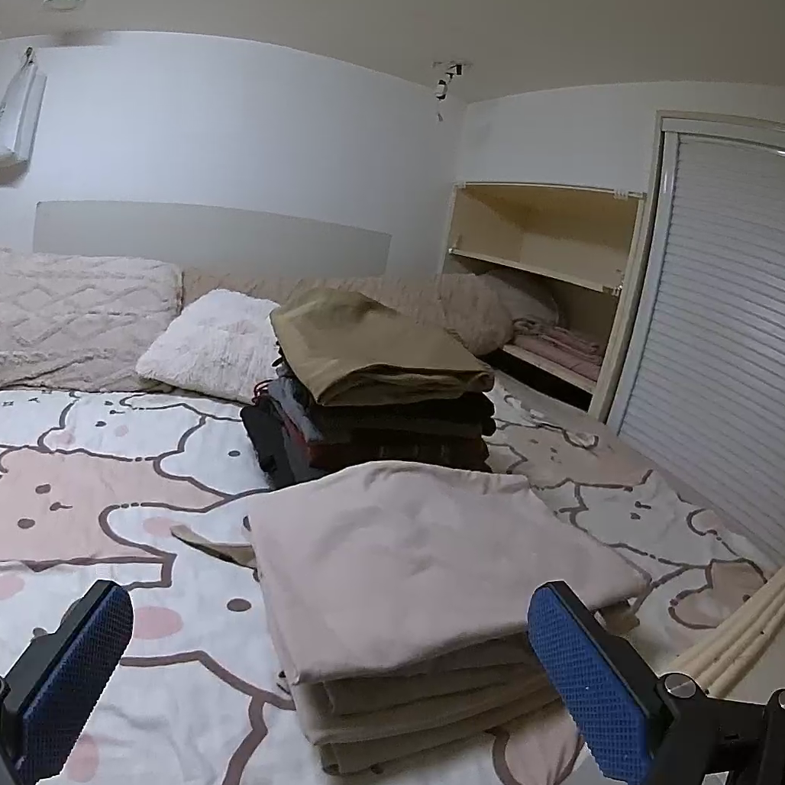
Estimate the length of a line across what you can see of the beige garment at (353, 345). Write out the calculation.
Actual size: about 24.1 cm
Edges: (281, 347), (461, 344)
Apparent size = sqrt((461 - 281)^2 + (347 - 344)^2) = 180 px
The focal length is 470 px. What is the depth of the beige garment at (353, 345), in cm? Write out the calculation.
Depth = focal length * actual size / apparent size = 470 * 24.1 / 180 = 62.9 cm
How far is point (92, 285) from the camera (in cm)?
96.4
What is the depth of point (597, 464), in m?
0.870
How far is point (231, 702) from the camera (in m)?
0.341
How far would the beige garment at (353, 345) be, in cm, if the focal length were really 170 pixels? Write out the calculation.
Depth = focal length * actual size / apparent size = 170 * 24.1 / 180 = 22.8 cm
